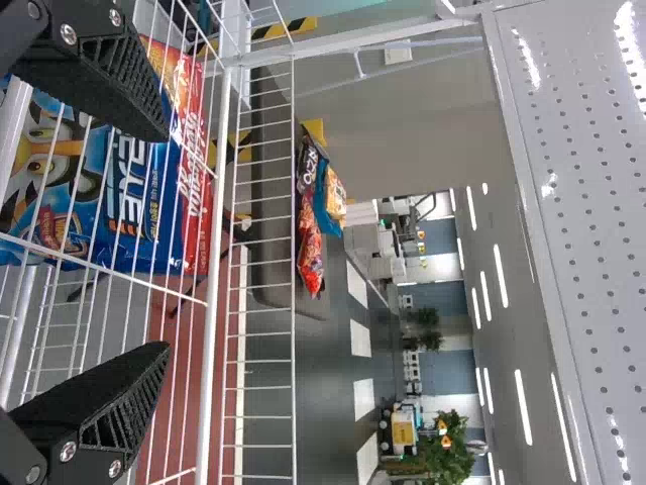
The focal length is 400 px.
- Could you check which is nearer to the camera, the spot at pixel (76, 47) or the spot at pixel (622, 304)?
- the spot at pixel (76, 47)
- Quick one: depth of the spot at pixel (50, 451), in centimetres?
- 9.3 centimeters
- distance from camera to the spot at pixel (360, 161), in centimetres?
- 197.0 centimeters
